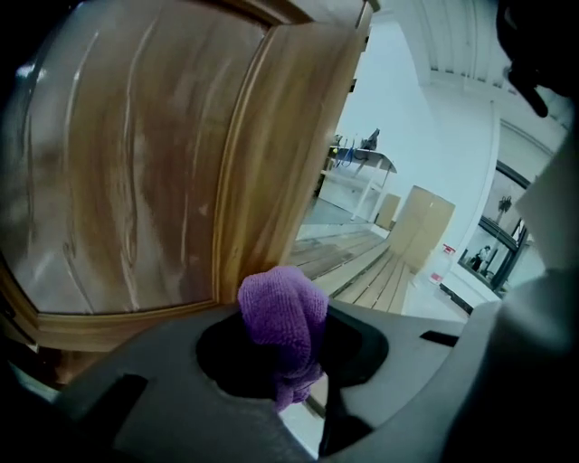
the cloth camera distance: 62 mm
